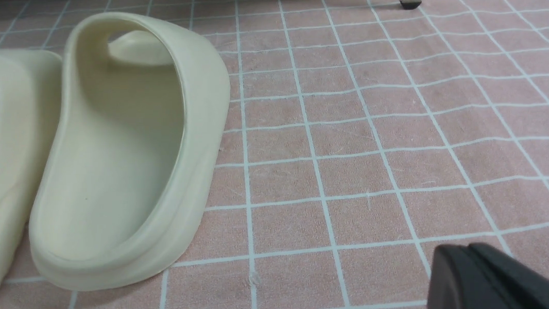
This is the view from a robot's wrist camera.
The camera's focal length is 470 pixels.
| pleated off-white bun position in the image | not in this picture |
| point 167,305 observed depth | 0.250 m |
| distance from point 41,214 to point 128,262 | 0.059 m |
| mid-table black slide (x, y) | not in frame |
